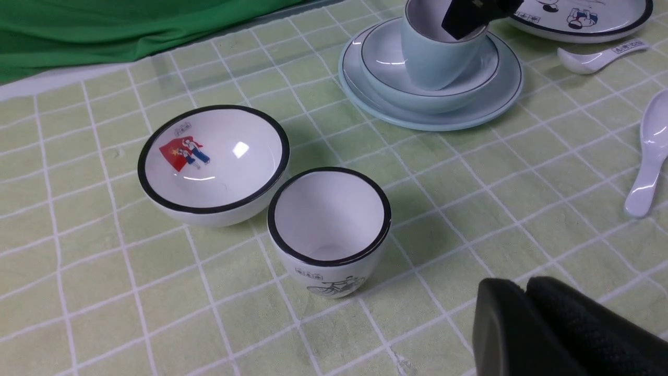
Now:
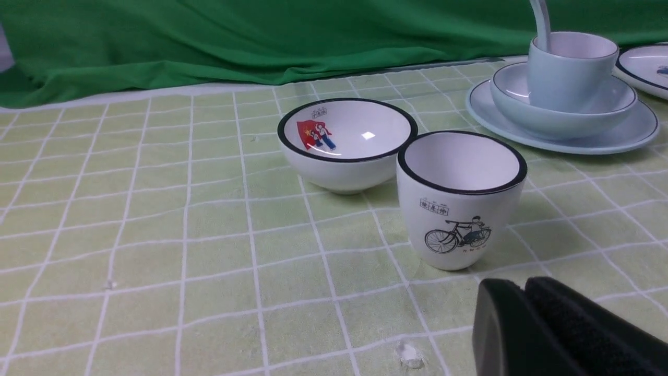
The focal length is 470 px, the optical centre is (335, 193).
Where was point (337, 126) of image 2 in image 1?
[206, 138]
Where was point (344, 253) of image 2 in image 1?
[234, 297]
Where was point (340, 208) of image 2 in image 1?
[224, 239]
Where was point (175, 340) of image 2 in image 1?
out of view
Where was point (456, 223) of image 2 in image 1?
[332, 283]
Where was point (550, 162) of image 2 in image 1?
[423, 137]
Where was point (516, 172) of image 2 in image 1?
[381, 222]
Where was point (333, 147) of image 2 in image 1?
[207, 160]
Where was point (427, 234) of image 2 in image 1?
[308, 287]
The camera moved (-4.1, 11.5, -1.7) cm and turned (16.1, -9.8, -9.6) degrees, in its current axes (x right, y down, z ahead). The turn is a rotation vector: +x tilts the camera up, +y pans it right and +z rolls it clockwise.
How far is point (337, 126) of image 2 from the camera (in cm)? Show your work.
Match in image 1: (206, 138)
Lens distortion: small
Corrected for the turn = (206, 138) rotated by (-16.1, 9.8, 9.6) degrees = (289, 257)
Shift in y = 257 − 126 = 131 px
Pixels from centre = 257 − 193 = 64 px
Depth = (focal length × move down − pixels from centre × move ahead) ÷ shift = (470 × 11.5 − 64 × (-1.7)) ÷ 131 = (5405 − (-108.8)) ÷ 131 = 5513.8 ÷ 131 = 42.1 cm
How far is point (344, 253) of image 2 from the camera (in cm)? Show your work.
Match in image 1: (234, 297)
Lens distortion: small
Corrected for the turn = (234, 297) rotated by (-16.1, 9.8, 9.6) degrees = (281, 430)
Shift in y = 430 − 253 = 177 px
Pixels from centre = 430 − 193 = 237 px
Depth = (focal length × move down − pixels from centre × move ahead) ÷ shift = (470 × 11.5 − 237 × (-1.7)) ÷ 177 = (5405 − (-402.9)) ÷ 177 = 5807.9 ÷ 177 = 32.8 cm
